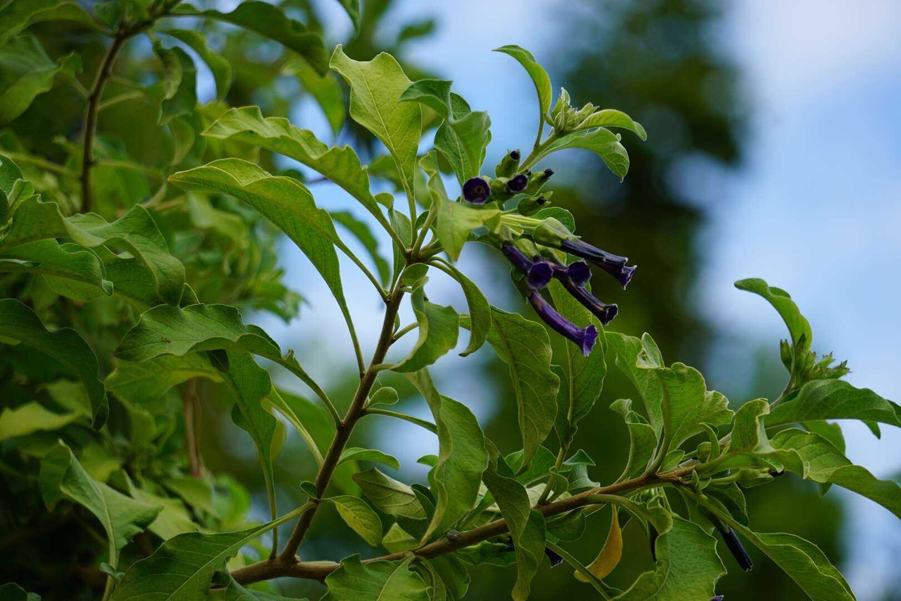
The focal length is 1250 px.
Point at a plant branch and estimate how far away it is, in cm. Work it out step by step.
Location: (459, 541)
Opposite edges: (239, 580), (693, 468)
Size in pixels = √((693 − 239)² + (580 − 468)²) = 468 px
Real size ≈ 19.7 cm
Distance from the camera = focal length × real size / size in pixels = 1250 × 19.7 / 468 = 52.6 cm
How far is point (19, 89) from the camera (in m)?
0.69
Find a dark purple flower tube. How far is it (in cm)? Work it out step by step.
Location: (601, 260)
Opposite edges: (562, 241), (632, 275)
Size in pixels = √((632 − 562)² + (275 − 241)²) = 78 px
Real size ≈ 3.0 cm
Distance from the camera = focal length × real size / size in pixels = 1250 × 3.0 / 78 = 48.1 cm
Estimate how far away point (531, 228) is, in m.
0.48
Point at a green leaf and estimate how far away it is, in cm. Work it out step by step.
Location: (301, 151)
Opposite edges: (225, 113), (393, 200)
Size in pixels = √((393 − 225)² + (200 − 113)²) = 189 px
Real size ≈ 7.4 cm
Distance from the camera = focal length × real size / size in pixels = 1250 × 7.4 / 189 = 48.9 cm
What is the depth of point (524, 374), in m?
0.50
